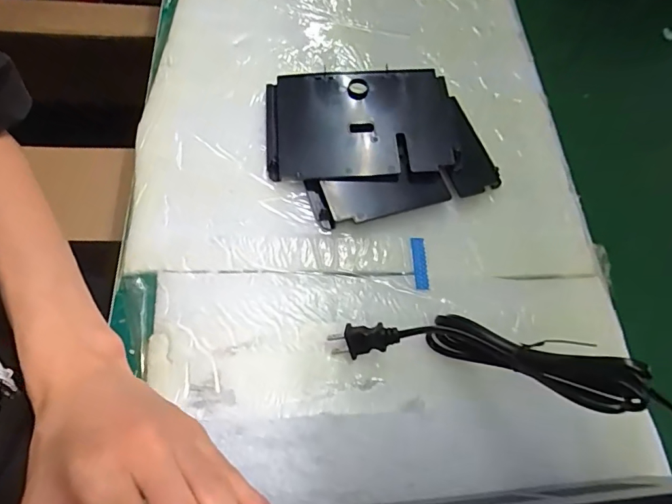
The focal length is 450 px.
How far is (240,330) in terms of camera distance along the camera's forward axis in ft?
1.195

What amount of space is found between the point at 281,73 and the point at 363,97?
0.093m

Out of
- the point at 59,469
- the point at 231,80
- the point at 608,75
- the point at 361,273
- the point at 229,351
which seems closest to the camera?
the point at 59,469

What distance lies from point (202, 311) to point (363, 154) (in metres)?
0.204

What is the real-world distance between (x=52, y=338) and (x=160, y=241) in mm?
155

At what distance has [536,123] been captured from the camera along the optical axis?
1.637 ft

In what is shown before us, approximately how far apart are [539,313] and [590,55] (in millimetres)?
507

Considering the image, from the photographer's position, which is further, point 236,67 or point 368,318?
point 236,67

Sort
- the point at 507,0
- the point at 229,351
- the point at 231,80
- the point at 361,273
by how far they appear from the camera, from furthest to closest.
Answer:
1. the point at 507,0
2. the point at 231,80
3. the point at 361,273
4. the point at 229,351

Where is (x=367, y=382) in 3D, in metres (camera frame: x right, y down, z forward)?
(0.024, 0.104, 0.360)

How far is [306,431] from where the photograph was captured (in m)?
0.341

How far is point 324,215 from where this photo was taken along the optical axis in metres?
0.412

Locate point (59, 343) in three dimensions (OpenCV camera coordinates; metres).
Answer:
(-0.155, 0.052, 0.246)

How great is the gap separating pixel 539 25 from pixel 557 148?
0.293m

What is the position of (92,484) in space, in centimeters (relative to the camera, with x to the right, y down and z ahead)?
(-10.1, 9.7, 18.2)

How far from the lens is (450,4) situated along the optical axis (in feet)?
1.787

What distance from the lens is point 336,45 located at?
1.702 feet

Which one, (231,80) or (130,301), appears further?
(231,80)

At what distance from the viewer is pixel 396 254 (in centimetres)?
40.6

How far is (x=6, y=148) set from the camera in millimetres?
309

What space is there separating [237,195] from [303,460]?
0.236 m

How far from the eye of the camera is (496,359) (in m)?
0.329

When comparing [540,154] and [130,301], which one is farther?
[540,154]
